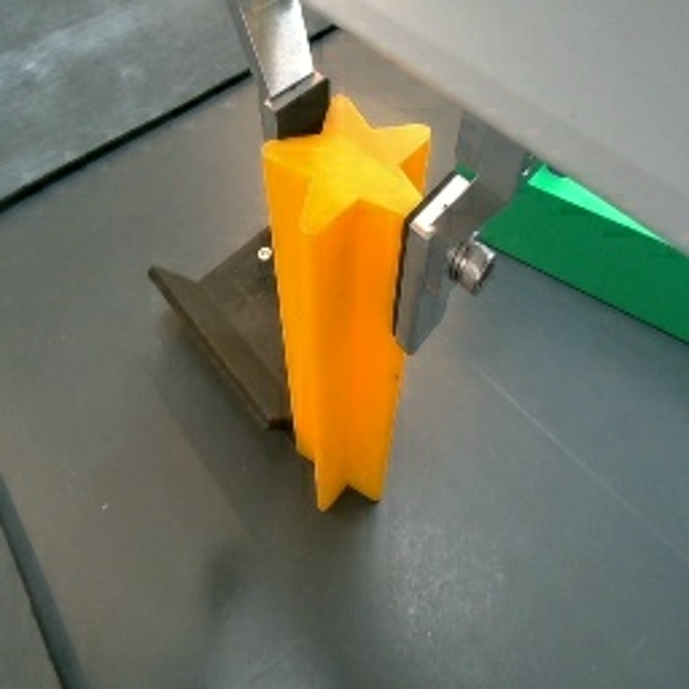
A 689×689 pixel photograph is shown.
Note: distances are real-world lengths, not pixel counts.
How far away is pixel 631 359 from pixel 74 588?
13.76 inches

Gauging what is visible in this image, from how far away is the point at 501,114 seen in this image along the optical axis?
72 mm

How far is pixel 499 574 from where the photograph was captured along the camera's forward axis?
216 mm

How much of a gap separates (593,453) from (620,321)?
9.1 cm

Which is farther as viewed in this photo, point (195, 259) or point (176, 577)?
point (195, 259)

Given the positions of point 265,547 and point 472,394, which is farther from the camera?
point 472,394

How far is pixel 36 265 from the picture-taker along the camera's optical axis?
1.042 feet

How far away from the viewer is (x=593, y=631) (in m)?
0.203

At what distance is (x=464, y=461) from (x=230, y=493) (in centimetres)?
13.5

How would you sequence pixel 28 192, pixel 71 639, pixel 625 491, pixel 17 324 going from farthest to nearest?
pixel 28 192 > pixel 17 324 > pixel 625 491 > pixel 71 639

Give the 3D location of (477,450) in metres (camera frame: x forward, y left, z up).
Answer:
(0.248, -0.084, -0.047)

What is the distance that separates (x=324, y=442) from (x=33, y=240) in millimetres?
289

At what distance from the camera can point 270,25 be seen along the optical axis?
0.406 ft

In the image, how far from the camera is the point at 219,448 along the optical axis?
248 millimetres

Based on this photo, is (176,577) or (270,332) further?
(270,332)

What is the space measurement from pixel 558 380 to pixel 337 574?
17.0cm

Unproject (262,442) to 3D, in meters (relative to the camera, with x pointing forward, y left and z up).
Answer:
(0.250, 0.044, -0.044)

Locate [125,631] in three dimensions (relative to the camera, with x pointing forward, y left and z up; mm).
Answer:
(203, 103, -105)

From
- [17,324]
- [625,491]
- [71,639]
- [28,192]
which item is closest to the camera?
[71,639]

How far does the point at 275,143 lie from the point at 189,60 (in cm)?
35.2

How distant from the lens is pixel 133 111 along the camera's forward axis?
1.286 ft

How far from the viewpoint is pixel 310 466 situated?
0.797ft

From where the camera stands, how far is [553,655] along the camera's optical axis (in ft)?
0.651
